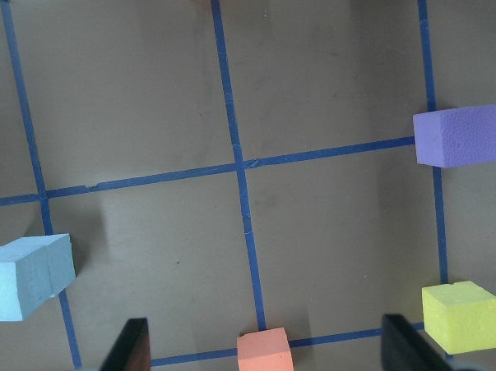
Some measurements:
Give the distance from the end effector fingertips to the blue block seen at (14,277). Answer in a sentence.
Distance from the claw tips to the blue block seen at (14,277) is estimated at 30.4 cm.
How deep is the orange block seen at (264,354) relative to the fingertips, in the gripper's pointing direction? Answer in a sentence.
Moving straight along its axis, the tool tip reaches the level of the orange block seen at (264,354) after 26.1 cm.
Up or down, in the image from the gripper's camera, to point the fingers at the orange block seen at (264,354)? Answer in a sentence.
In the wrist camera frame, the gripper points at the orange block seen at (264,354) by going down.
left or right to line up w/ the orange block seen at (264,354)? Answer in a sentence.
Compared with the jaws, the orange block seen at (264,354) is off to the right.
